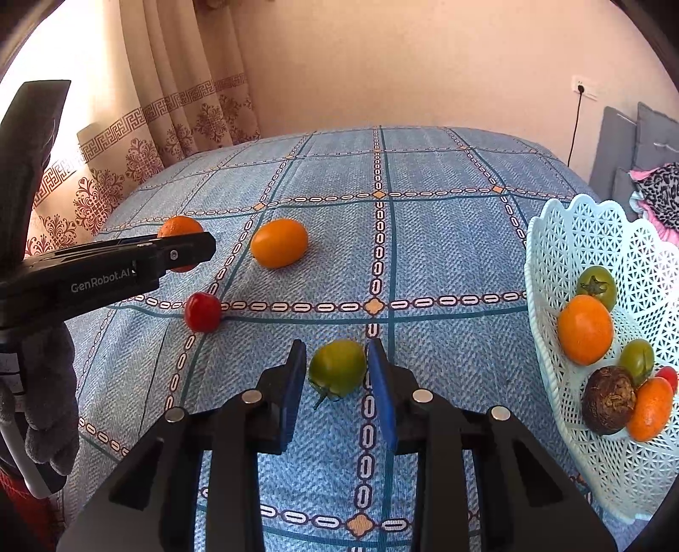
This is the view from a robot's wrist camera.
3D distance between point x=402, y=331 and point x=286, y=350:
0.070 m.
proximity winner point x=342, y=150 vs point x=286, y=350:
Point x=286, y=350.
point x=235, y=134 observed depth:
0.919 m.
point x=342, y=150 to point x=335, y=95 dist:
0.761 m.
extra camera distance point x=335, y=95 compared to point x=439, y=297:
0.705 m.
